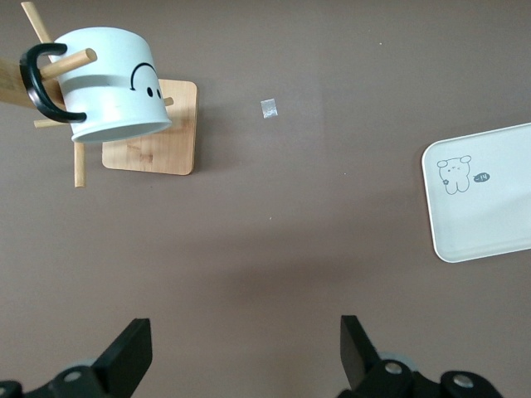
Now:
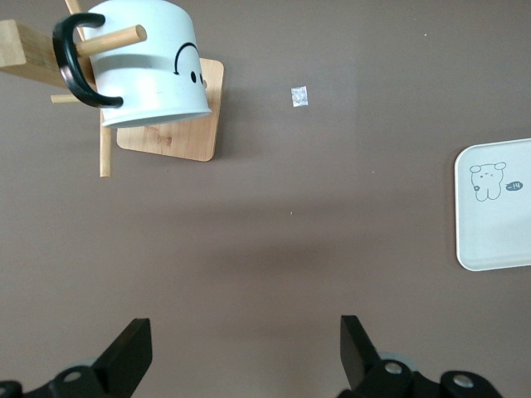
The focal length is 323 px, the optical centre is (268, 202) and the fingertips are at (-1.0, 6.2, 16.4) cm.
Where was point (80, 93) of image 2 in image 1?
[46, 111]
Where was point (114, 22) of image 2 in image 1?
[74, 49]
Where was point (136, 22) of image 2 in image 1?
[87, 47]
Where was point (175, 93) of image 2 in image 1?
[132, 106]
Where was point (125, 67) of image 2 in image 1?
[86, 87]
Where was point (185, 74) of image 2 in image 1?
[141, 90]
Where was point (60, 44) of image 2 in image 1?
[26, 69]
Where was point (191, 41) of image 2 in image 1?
[146, 62]
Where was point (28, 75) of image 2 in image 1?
[1, 98]
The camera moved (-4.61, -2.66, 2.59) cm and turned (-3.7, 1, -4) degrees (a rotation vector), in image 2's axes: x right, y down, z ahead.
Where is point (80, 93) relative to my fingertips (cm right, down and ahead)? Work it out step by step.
Same point in image 1: (46, 111)
Lens distortion: small
With the camera's turn undone = (46, 111) rotated by (3.7, -1, 4) degrees = (40, 71)
Disparity in x = 40 - 80 = -40 px
Pixels from centre = 40 - 268 = -228 px
Depth = (focal length * move right - pixels from centre * move ahead) / disparity = (323 * (-4.61) - (-228) * 2.59) / (-40) = (-1489.03 - (-590.52)) / (-40) = -898.51 / (-40) = 22.5 cm
Right of the camera ~ -13.3 cm
Down from the camera ~ -7.7 cm
Offset = (right, down, depth) - fingertips = (-13.3, -7.7, 22.5) - (-1.0, 6.2, 16.4) = (-12.3, -13.9, 6.1) cm
Between the fingers? no
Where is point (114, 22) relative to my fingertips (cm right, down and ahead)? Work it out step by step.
Same point in image 1: (74, 49)
Lens distortion: small
With the camera's turn undone = (74, 49) rotated by (3.7, -1, 4) degrees = (72, 7)
Disparity in x = 72 - 114 = -42 px
Pixels from centre = 72 - 268 = -196 px
Depth = (focal length * move right - pixels from centre * move ahead) / disparity = (323 * (-4.61) - (-196) * 2.59) / (-42) = (-1489.03 - (-507.64)) / (-42) = -981.39 / (-42) = 23.4 cm
Right of the camera ~ -11.3 cm
Down from the camera ~ -13.2 cm
Offset = (right, down, depth) - fingertips = (-11.3, -13.2, 23.4) - (-1.0, 6.2, 16.4) = (-10.3, -19.4, 7.0) cm
Between the fingers? no
